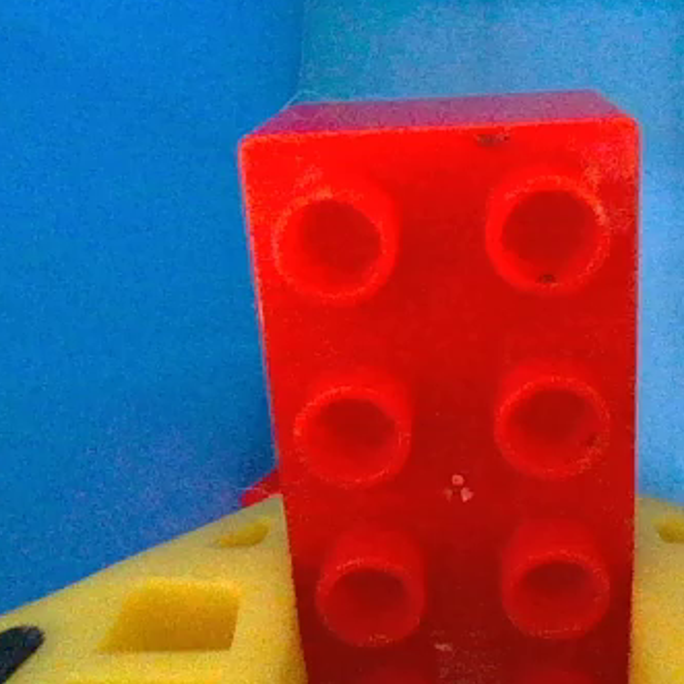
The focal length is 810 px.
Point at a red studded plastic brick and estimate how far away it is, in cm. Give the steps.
Pixel: (445, 242)
Edge pixels: (273, 411), (633, 411)
Size in the image = 633 − 273 = 360 px
Real size ≈ 2.8 cm
Distance = focal length × real size ÷ size in the image = 810 × 2.8 ÷ 360 = 6.3 cm
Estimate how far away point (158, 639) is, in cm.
6.7
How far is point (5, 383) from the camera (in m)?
0.09
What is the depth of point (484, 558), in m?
0.07
